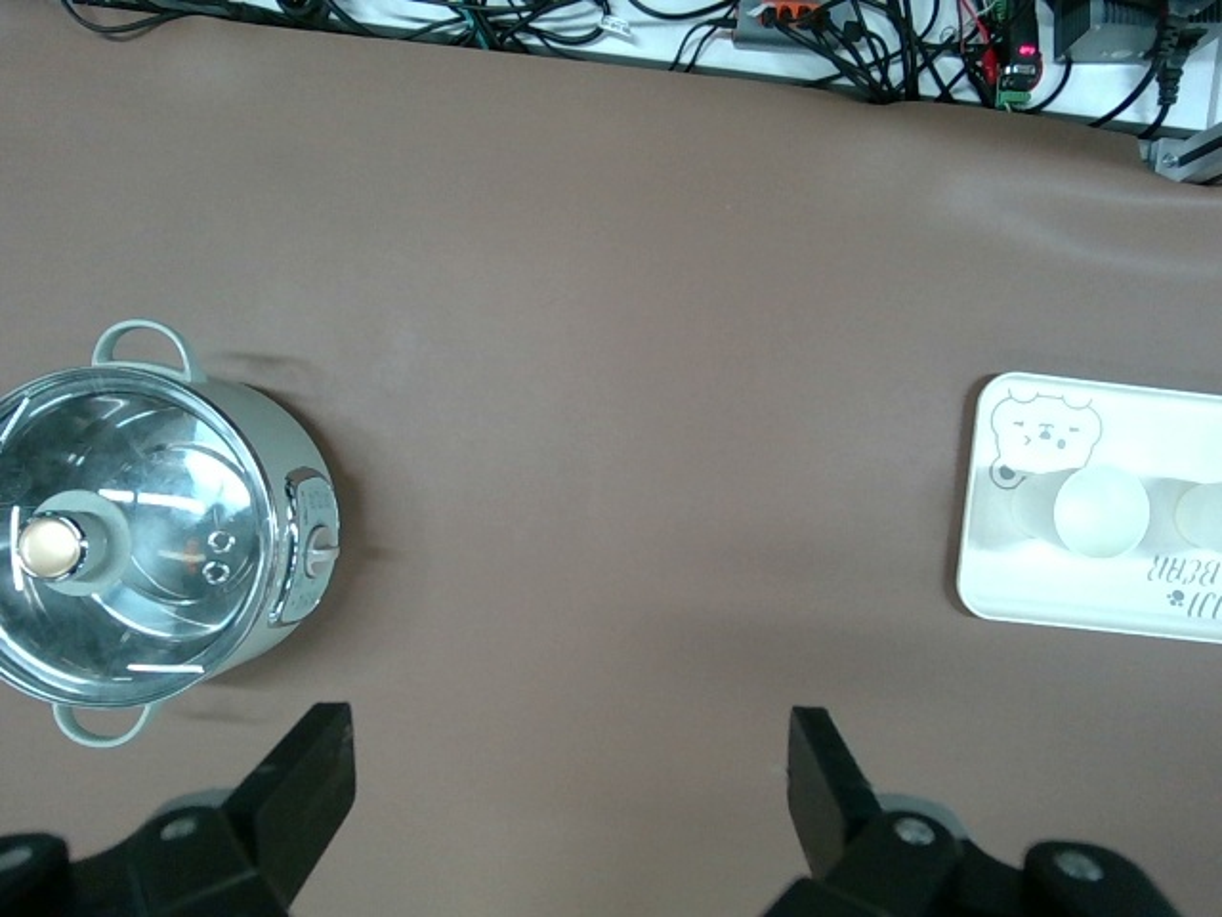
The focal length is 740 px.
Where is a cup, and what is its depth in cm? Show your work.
Position in the image: (1102, 511)
Edge pixels: (1101, 467), (1101, 556)
Apparent span = 556 - 467 = 89 px
Physical span ≈ 7.4 cm
Depth = focal length * physical span / apparent span = 740 * 7.4 / 89 = 61.5 cm
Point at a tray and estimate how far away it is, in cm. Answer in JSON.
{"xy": [1012, 574], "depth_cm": 66.0}
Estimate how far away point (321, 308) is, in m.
0.648
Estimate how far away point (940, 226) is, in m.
0.659
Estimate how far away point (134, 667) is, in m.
0.545
